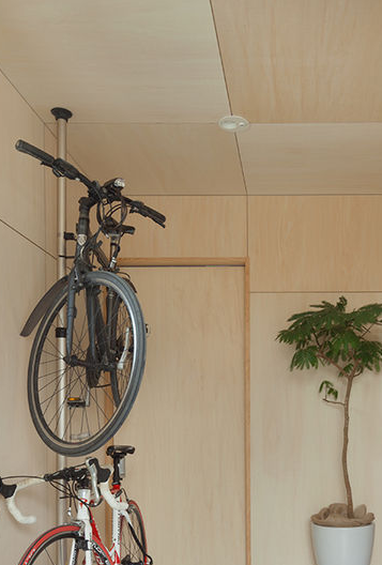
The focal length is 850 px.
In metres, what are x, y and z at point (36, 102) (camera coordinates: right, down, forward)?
(-0.67, -0.78, 3.72)

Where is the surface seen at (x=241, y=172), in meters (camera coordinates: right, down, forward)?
(0.28, -0.60, 4.74)

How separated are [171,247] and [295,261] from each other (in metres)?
0.75

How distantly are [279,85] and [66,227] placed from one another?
4.99 ft

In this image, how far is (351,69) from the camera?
132 inches

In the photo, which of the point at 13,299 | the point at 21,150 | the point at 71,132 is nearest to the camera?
the point at 21,150

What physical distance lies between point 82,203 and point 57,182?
834mm

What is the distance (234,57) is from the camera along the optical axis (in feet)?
10.7

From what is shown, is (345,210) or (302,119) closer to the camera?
(302,119)

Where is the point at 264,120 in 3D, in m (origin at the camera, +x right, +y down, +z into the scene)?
(0.34, -0.74, 3.92)

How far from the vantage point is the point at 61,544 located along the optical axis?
13.4 ft

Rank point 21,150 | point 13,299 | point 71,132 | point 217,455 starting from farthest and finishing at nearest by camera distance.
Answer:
point 217,455
point 71,132
point 13,299
point 21,150

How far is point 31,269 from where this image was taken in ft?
12.1

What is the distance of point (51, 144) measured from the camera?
409 cm

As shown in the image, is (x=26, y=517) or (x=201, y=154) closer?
(x=26, y=517)

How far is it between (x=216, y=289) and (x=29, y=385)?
6.29 ft

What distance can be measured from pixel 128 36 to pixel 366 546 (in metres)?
2.98

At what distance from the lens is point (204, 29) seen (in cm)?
302

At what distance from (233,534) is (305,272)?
63.6 inches

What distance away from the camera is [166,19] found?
294 cm

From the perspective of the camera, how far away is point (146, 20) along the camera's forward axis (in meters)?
2.95

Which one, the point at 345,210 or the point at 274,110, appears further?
the point at 345,210

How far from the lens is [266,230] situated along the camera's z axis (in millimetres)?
5165
